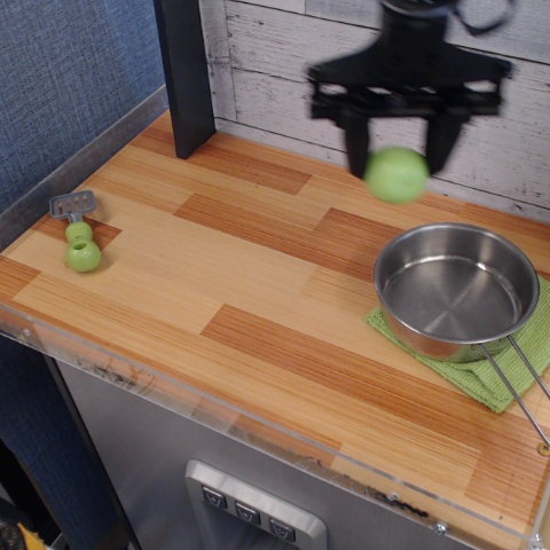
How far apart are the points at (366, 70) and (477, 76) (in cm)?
5.6
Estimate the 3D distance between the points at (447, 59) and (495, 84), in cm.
2.8
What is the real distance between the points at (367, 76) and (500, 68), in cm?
6.9
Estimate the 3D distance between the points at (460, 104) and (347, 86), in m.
0.059
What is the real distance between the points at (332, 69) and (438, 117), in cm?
6.1
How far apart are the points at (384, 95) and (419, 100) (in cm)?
1.9
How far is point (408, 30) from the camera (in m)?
0.324
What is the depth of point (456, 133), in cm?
37.4
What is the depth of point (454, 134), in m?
0.374
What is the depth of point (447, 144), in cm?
38.1
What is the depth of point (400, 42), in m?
0.330
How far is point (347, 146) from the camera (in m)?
0.382
